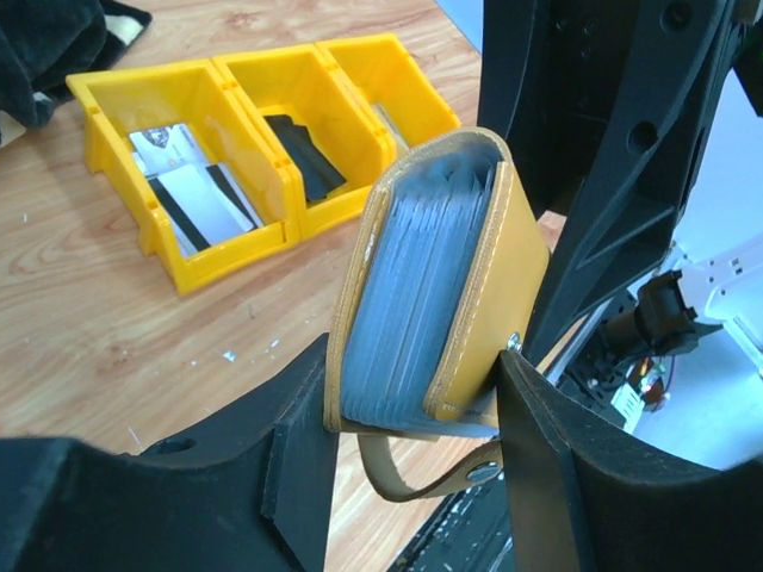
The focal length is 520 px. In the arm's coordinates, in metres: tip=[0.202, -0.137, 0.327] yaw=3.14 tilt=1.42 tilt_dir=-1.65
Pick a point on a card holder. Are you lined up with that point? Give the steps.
Card holder: pixel (491, 273)
Where the gripper would land if lowered straight down: (425, 355)
Gap right in the picture ≈ -0.001 m
Gap up in the picture ≈ 0.007 m
Picture right, in the arm's axes = (cos(yaw), sin(yaw)) = (cos(3.14), sin(3.14)) = (-1.000, 0.002)
Picture up, in the arm's axes = (-sin(yaw), cos(yaw)) = (-0.002, -1.000)
Move = gap right × picture right + gap up × picture up = -0.001 × (-1.000, 0.002) + 0.007 × (-0.002, -1.000) = (0.001, -0.007) m
New position = tip + move = (0.202, -0.137) + (0.001, -0.007) = (0.203, -0.144) m
Length of the move = √(0.001² + (-0.007)²) = 0.007 m
Lined up (within 0.02 m)? 0.007 < 0.02, so yes
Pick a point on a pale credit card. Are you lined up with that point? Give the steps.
Pale credit card: pixel (193, 191)
Where the gripper would land if lowered straight down: (425, 355)
Gap right in the picture ≈ -0.093 m
Gap up in the picture ≈ 0.254 m
Picture right, in the arm's axes = (cos(yaw), sin(yaw)) = (cos(3.14), sin(3.14)) = (-1.000, 0.002)
Picture up, in the arm's axes = (-sin(yaw), cos(yaw)) = (-0.002, -1.000)
Move = gap right × picture right + gap up × picture up = -0.093 × (-1.000, 0.002) + 0.254 × (-0.002, -1.000) = (0.092, -0.254) m
New position = tip + move = (0.202, -0.137) + (0.092, -0.254) = (0.294, -0.391) m
Length of the move = √(0.092² + (-0.254)²) = 0.270 m
Lined up (within 0.02 m)? 0.270 ≥ 0.02, so no
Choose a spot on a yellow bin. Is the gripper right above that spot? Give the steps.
Yellow bin: pixel (227, 256)
Where the gripper would land if lowered straight down: (425, 355)
Gap right in the picture ≈ -0.052 m
Gap up in the picture ≈ 0.181 m
Picture right, in the arm's axes = (cos(yaw), sin(yaw)) = (cos(3.14), sin(3.14)) = (-1.000, 0.002)
Picture up, in the arm's axes = (-sin(yaw), cos(yaw)) = (-0.002, -1.000)
Move = gap right × picture right + gap up × picture up = -0.052 × (-1.000, 0.002) + 0.181 × (-0.002, -1.000) = (0.052, -0.181) m
New position = tip + move = (0.202, -0.137) + (0.052, -0.181) = (0.254, -0.318) m
Length of the move = √(0.052² + (-0.181)²) = 0.188 m
Lined up (within 0.02 m)? 0.188 ≥ 0.02, so no
